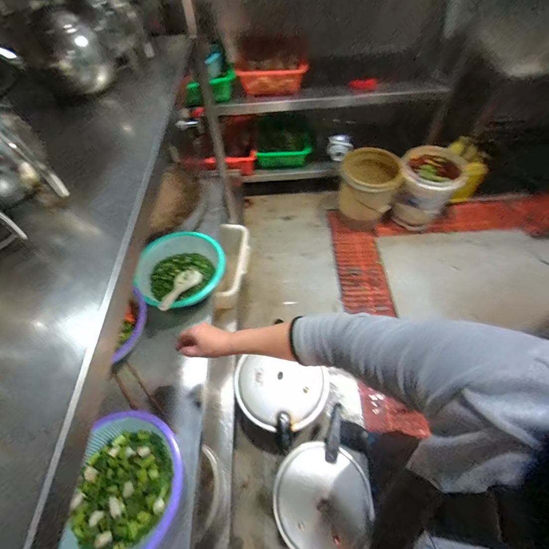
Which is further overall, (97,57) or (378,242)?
(378,242)

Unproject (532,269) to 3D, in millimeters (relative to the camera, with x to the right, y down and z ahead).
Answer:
(1333, -27, 1529)

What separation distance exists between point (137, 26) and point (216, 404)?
1141mm

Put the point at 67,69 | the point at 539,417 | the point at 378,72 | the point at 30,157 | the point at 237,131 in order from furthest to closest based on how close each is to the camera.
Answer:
1. the point at 237,131
2. the point at 378,72
3. the point at 67,69
4. the point at 30,157
5. the point at 539,417

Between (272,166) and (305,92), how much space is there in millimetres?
431

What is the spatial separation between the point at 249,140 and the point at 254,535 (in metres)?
1.960

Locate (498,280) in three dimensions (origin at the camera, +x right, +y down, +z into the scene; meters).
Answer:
(1.166, 0.030, 1.536)

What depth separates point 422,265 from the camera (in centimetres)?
158.3

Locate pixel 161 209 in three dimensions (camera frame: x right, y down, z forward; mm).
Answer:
(-350, -200, 916)

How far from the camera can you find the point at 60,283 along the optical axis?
0.450m

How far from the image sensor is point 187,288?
2.658 ft

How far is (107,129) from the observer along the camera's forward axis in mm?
708

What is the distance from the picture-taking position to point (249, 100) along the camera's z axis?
62.07 inches

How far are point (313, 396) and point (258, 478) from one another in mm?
405

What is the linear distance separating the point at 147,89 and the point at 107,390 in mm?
725

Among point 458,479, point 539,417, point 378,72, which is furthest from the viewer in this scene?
point 378,72

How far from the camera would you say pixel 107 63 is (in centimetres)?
59.6

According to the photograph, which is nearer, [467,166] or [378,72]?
[378,72]

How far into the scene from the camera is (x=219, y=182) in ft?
3.809

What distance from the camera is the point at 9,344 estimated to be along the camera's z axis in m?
0.398

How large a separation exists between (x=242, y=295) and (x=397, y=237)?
0.979 m

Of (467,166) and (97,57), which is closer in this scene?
(97,57)

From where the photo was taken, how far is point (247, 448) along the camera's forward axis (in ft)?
3.805
